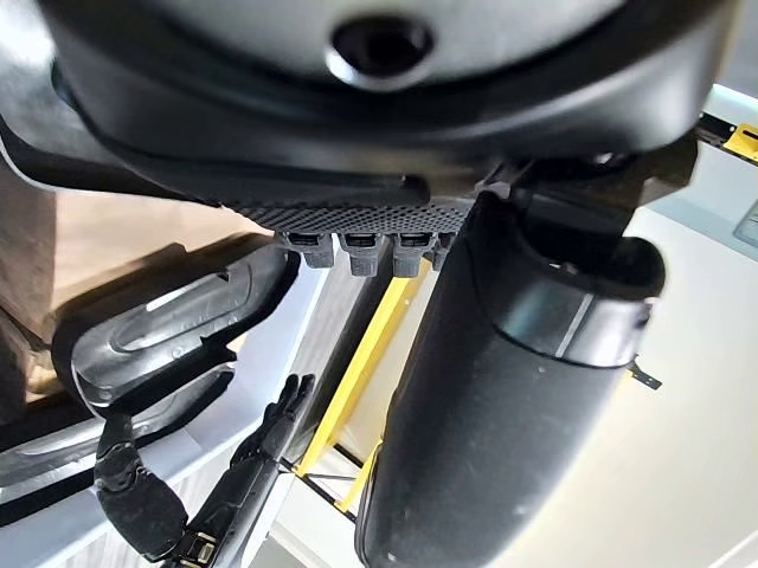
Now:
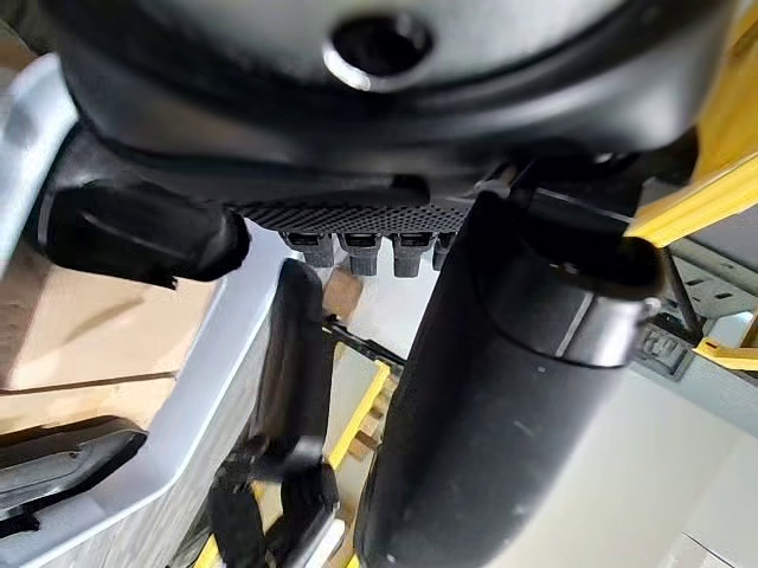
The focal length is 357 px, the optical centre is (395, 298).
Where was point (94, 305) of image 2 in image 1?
[134, 238]
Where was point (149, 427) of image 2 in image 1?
[238, 361]
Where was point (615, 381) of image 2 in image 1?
on the gripper
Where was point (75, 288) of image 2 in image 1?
[100, 216]
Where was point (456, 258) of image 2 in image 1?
on the gripper
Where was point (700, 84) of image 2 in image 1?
on the gripper
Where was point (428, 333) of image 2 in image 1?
on the gripper
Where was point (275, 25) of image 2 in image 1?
on the gripper
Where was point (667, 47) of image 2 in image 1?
on the gripper
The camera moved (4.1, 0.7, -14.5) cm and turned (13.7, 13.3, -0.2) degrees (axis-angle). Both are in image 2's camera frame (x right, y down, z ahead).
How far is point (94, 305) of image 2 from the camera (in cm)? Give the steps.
Same point in image 1: (134, 238)
Lens distortion: small
Corrected for the turn = (134, 238) rotated by (-13.7, -13.3, 0.2) degrees = (-17, 319)
Shift in x = -17 - 94 = -111 px
Pixels from centre = -17 - 395 = -412 px
Depth = (focal length * move right - pixels from centre * move ahead) / shift = (357 * 4.1 - (-412) * (-14.5)) / (-111) = (1463.7 - 5974) / (-111) = -4510.3 / (-111) = 40.6 cm
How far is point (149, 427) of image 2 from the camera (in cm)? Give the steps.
Same point in image 1: (238, 361)
Lens distortion: small
Corrected for the turn = (238, 361) rotated by (-13.7, -13.3, 0.2) degrees = (105, 472)
Shift in y = 472 - 427 = 45 px
Pixels from centre = 472 - 298 = 174 px
Depth = (focal length * move down - pixels from centre * move ahead) / shift = (357 * 0.7 - 174 * (-14.5)) / 45 = (249.9 - (-2523)) / 45 = 2772.9 / 45 = 61.6 cm
